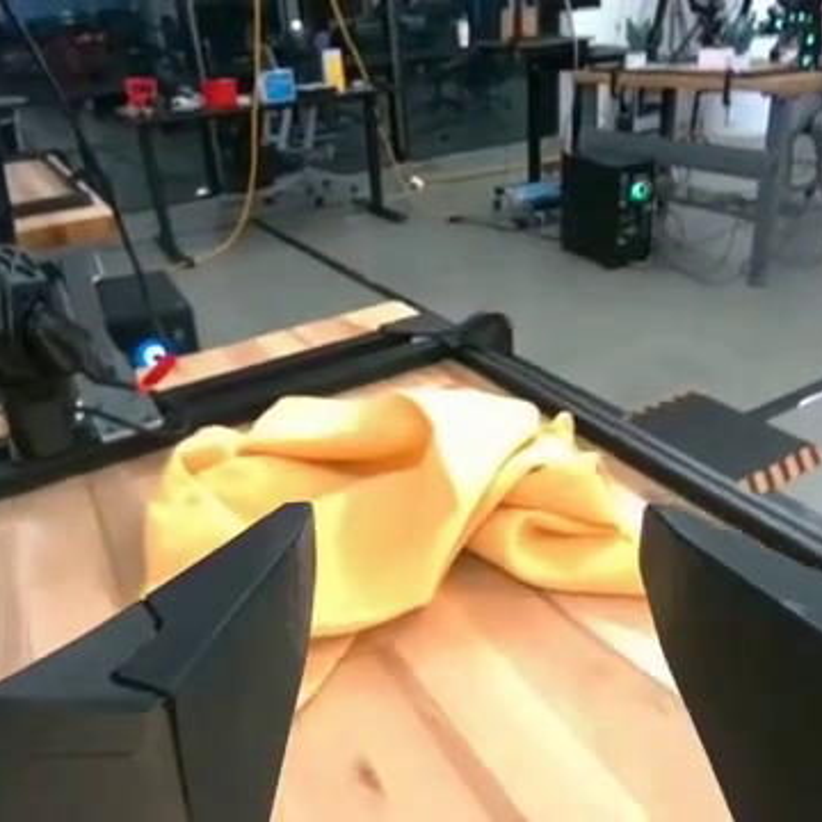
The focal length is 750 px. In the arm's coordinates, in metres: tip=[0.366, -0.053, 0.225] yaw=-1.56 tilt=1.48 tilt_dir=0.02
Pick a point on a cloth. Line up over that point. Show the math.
Cloth: pixel (439, 471)
Spot straight below the gripper: below the picture
Error right in the picture ~ -0.019 m
Error up in the picture ~ 0.292 m
Picture right, in the arm's axes = (cos(yaw), sin(yaw)) = (cos(-1.56), sin(-1.56)) = (0.011, -1.000)
Picture up, in the arm's axes = (-sin(yaw), cos(yaw)) = (1.000, 0.011)
Move = error right * picture right + error up * picture up = -0.019 * (0.011, -1.000) + 0.292 * (1.000, 0.011) = (0.292, 0.022) m
Goal = tip + move = (0.366, -0.053) + (0.292, 0.022) = (0.658, -0.031) m
Length of the move = sqrt(0.292**2 + 0.022**2) = 0.293 m
Lined up before moving (within 0.02 m)? 0.293 >= 0.02, so no
